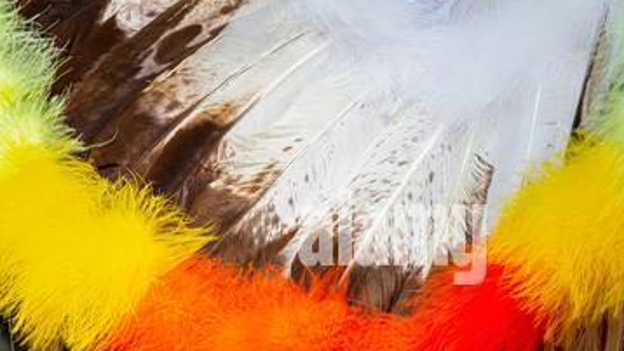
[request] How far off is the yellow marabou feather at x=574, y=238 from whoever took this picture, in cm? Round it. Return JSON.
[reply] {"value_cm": 90}
